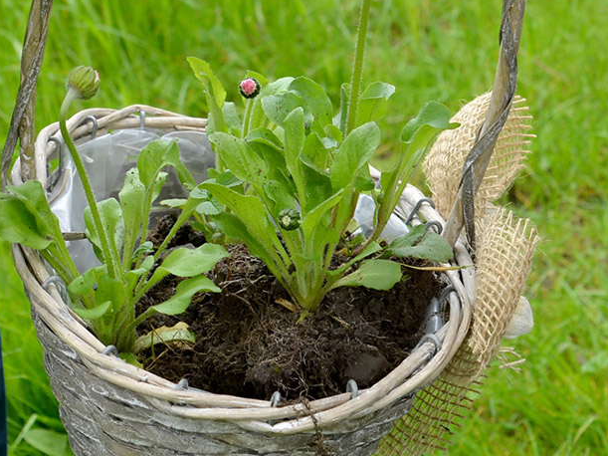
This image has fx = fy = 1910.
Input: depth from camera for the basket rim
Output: 679 millimeters.
